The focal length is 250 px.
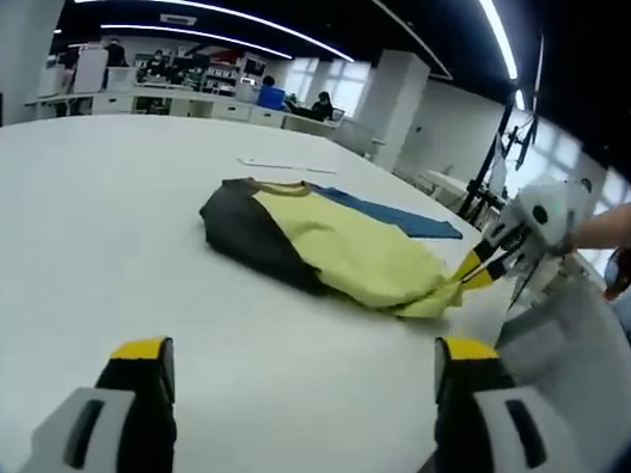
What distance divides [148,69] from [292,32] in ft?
10.888

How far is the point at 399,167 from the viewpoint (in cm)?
499.0

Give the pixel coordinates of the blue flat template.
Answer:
(392, 217)

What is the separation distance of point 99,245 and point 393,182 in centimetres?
89.7

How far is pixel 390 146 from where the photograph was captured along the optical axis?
4255 millimetres

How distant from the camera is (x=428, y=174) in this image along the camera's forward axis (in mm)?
2392

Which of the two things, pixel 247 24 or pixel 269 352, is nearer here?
pixel 269 352

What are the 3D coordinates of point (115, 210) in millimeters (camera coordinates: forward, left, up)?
(255, 264, 34)

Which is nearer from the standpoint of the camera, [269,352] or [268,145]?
[269,352]

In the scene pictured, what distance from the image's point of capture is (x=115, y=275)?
0.598ft

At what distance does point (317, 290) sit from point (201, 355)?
5.51 inches

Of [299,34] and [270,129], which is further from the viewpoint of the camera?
[299,34]

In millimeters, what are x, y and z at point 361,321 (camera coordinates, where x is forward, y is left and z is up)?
(243, -47, -86)

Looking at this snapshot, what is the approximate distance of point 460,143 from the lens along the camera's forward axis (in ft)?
13.413

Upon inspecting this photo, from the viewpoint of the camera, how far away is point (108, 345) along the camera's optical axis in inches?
4.93

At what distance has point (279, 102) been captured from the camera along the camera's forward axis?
2.479 meters

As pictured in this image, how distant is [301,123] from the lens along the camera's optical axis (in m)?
2.805

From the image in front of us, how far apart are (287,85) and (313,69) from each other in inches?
36.25
